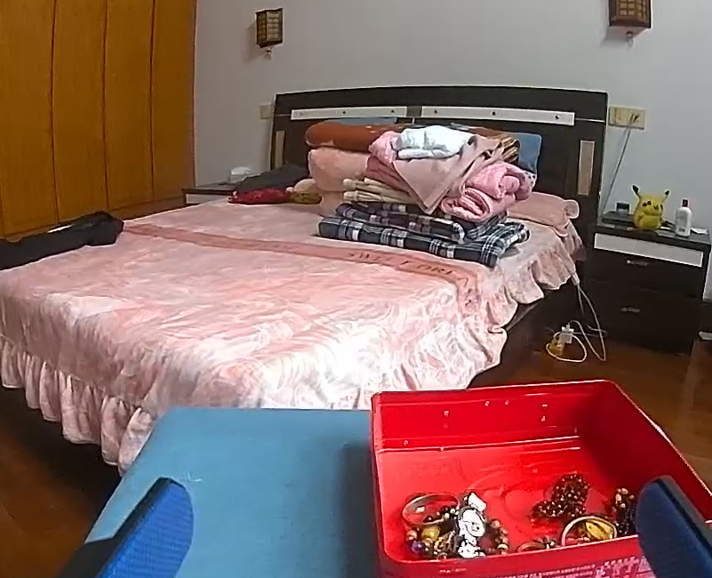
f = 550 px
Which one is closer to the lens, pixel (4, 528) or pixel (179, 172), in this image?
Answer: pixel (4, 528)
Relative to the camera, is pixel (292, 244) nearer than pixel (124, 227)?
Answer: Yep
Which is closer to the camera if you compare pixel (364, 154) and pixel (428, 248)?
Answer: pixel (428, 248)
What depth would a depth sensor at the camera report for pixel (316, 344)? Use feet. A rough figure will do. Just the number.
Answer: 3
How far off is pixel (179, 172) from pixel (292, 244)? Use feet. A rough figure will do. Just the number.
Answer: 8
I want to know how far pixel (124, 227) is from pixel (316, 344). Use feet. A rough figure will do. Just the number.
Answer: 5
